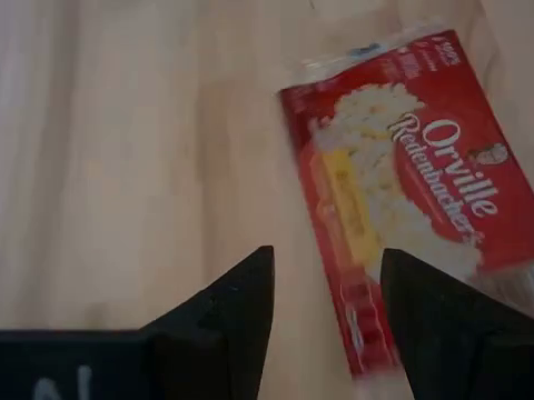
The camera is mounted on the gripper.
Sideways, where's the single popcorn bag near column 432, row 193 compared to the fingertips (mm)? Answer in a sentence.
Compared with the fingertips, the single popcorn bag near column 432, row 193 sits off to the side by 54 mm to the right.
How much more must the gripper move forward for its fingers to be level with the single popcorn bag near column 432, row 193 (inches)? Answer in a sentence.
The forward distance from the fingertips along the gripper's axis to the single popcorn bag near column 432, row 193 is 2.8 in.
